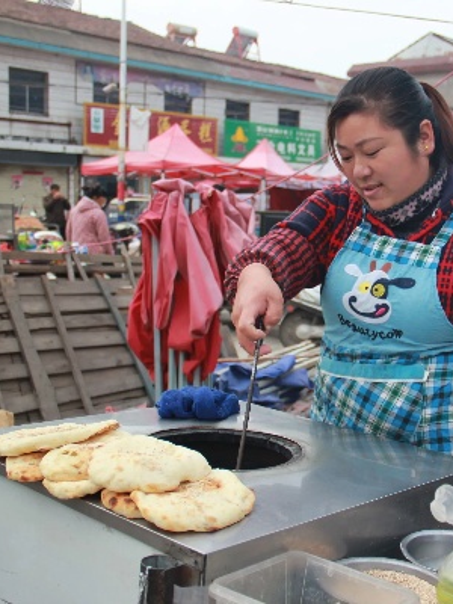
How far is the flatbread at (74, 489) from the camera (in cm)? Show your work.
Edge pixels: (44, 488), (100, 488)
Physical size ≈ 8.2 cm
Size in the image = 100 − 44 = 56 px
Focal length ≈ 790 px
Depth = focal length × physical size ÷ size in the image = 790 × 8.2 ÷ 56 = 115.7 cm
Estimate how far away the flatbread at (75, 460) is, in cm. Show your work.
Edge pixels: (42, 476), (102, 444)
Physical size ≈ 10.5 cm
Size in the image = √((102 − 42)² + (476 − 444)²) = 68 px
Depth = focal length × physical size ÷ size in the image = 790 × 10.5 ÷ 68 = 122.0 cm
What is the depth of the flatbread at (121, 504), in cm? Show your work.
Edge pixels: (101, 490), (142, 518)
Physical size ≈ 7.0 cm
Size in the image = √((142 − 101)² + (518 − 490)²) = 50 px
Depth = focal length × physical size ÷ size in the image = 790 × 7.0 ÷ 50 = 110.6 cm
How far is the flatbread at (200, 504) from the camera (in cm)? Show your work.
Edge pixels: (144, 519), (251, 490)
Physical size ≈ 15.5 cm
Size in the image = √((251 − 144)² + (519 − 490)²) = 111 px
Depth = focal length × physical size ÷ size in the image = 790 × 15.5 ÷ 111 = 110.3 cm
